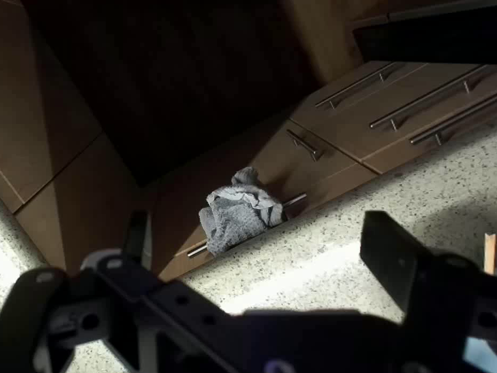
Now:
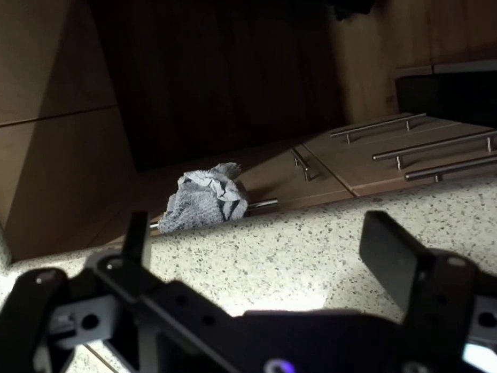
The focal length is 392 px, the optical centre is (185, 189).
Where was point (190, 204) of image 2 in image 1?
[230, 220]
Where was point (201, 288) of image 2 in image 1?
[268, 292]
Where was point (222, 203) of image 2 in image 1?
[259, 211]
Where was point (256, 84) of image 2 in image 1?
[226, 72]
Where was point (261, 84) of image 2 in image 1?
[230, 71]
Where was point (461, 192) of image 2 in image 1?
[467, 149]
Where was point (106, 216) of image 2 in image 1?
hidden
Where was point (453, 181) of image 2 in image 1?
[456, 140]
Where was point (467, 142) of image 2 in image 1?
[448, 89]
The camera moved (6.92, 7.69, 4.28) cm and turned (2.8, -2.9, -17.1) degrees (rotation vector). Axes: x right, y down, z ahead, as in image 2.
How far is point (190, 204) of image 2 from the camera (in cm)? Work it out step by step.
In image 1: (230, 220)
Lens distortion: small
With the camera's turn undone = (230, 220) rotated by (-2.8, 2.9, 17.1) degrees = (236, 254)
Shift in y = 254 - 204 = 50 px
Pixels from centre = 254 - 189 = 65 px
Depth = (focal length * move down - pixels from centre * move ahead) / shift = (392 * 7.69 - 65 * 4.28) / 50 = (3014.48 - 278.2) / 50 = 2736.28 / 50 = 54.7 cm
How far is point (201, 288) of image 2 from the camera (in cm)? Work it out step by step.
In image 1: (268, 292)
Lens distortion: small
With the camera's turn undone = (268, 292) rotated by (-2.8, 2.9, 17.1) degrees = (252, 337)
Shift in x = 252 - 201 = 51 px
Pixels from centre = 252 - 185 = 67 px
Depth = (focal length * move right - pixels from centre * move ahead) / shift = (392 * 6.92 - 67 * 4.28) / 51 = (2712.64 - 286.76) / 51 = 2425.88 / 51 = 47.6 cm
